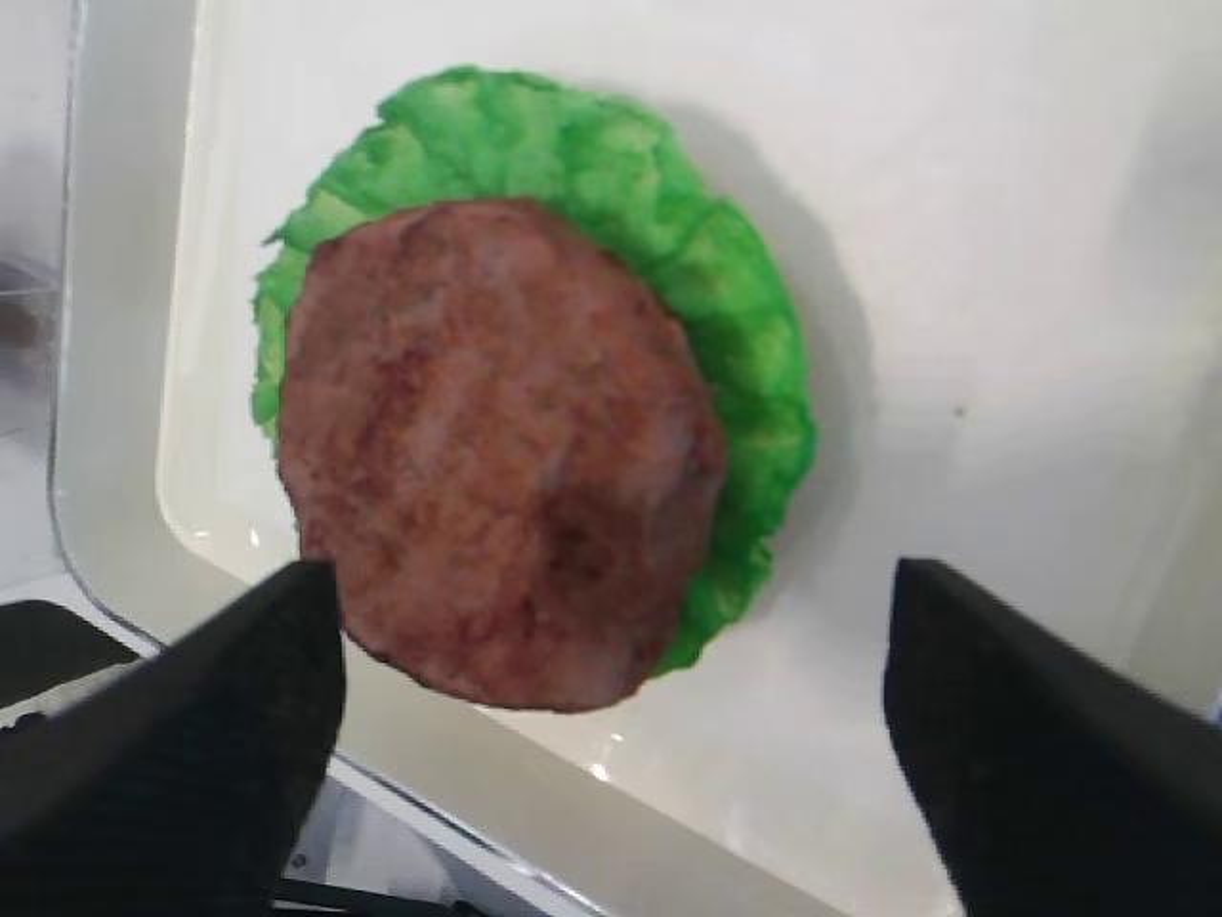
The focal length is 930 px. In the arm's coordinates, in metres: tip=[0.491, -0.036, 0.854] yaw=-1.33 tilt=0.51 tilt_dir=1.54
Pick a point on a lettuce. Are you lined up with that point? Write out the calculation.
Lettuce: at (464, 132)
Spot straight below the gripper: (708, 540)
Offset right in the image ~ -0.057 m
Offset up in the image ~ 0.065 m
Image right, in the arm's axes = (cos(yaw), sin(yaw)) = (cos(-1.33), sin(-1.33)) = (0.238, -0.971)
Image up, in the arm's axes = (-sin(yaw), cos(yaw)) = (0.971, 0.238)
Move = offset right * image right + offset up * image up = -0.057 * (0.238, -0.971) + 0.065 * (0.971, 0.238) = (0.050, 0.071) m
New position = tip + move = (0.491, -0.036) + (0.050, 0.071) = (0.541, 0.035) m
Distance to move = sqrt(0.050**2 + 0.071**2) = 0.087 m
Lined up (within 0.02 m)? 0.087 >= 0.02, so no
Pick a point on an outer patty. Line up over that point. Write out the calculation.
Outer patty: at (503, 447)
Spot straight below the gripper: (708, 540)
Offset right in the image ~ -0.029 m
Offset up in the image ~ 0.015 m
Image right, in the arm's axes = (cos(yaw), sin(yaw)) = (cos(-1.33), sin(-1.33)) = (0.238, -0.971)
Image up, in the arm's axes = (-sin(yaw), cos(yaw)) = (0.971, 0.238)
Move = offset right * image right + offset up * image up = -0.029 * (0.238, -0.971) + 0.015 * (0.971, 0.238) = (0.008, 0.032) m
New position = tip + move = (0.491, -0.036) + (0.008, 0.032) = (0.499, -0.004) m
Distance to move = sqrt(0.008**2 + 0.032**2) = 0.033 m
Lined up before moving (within 0.02 m)? 0.033 >= 0.02, so no
